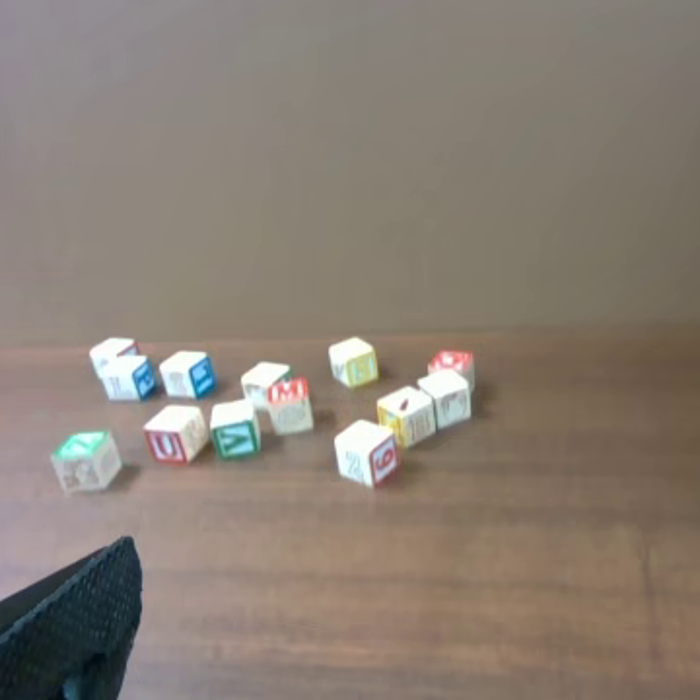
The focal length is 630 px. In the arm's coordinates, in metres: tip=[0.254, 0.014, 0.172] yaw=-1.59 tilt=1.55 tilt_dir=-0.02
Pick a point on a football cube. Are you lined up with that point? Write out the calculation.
Football cube: pixel (175, 434)
Going straight down, the gripper lands: below the picture
Offset right in the picture: about -0.209 m
Offset up in the picture: about 0.311 m
Picture right, in the arm's axes = (cos(yaw), sin(yaw)) = (cos(-1.59), sin(-1.59)) = (-0.019, -1.000)
Picture up, in the arm's axes = (-sin(yaw), cos(yaw)) = (1.000, -0.019)
Move = offset right * picture right + offset up * picture up = -0.209 * (-0.019, -1.000) + 0.311 * (1.000, -0.019) = (0.315, 0.203) m
Goal = tip + move = (0.254, 0.014) + (0.315, 0.203) = (0.569, 0.217) m
Distance to move = sqrt(0.315^2 + 0.203^2) = 0.375 m
Lined up (within 0.02 m)? 0.375 >= 0.02, so no
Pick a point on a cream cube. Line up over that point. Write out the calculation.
Cream cube: pixel (366, 450)
Going straight down, the gripper lands: below the picture
Offset right in the picture: about -0.064 m
Offset up in the picture: about 0.272 m
Picture right, in the arm's axes = (cos(yaw), sin(yaw)) = (cos(-1.59), sin(-1.59)) = (-0.019, -1.000)
Picture up, in the arm's axes = (-sin(yaw), cos(yaw)) = (1.000, -0.019)
Move = offset right * picture right + offset up * picture up = -0.064 * (-0.019, -1.000) + 0.272 * (1.000, -0.019) = (0.273, 0.059) m
Goal = tip + move = (0.254, 0.014) + (0.273, 0.059) = (0.527, 0.073) m
Distance to move = sqrt(0.273^2 + 0.059^2) = 0.279 m
Lined up already (within 0.02 m)? 0.279 >= 0.02, so no
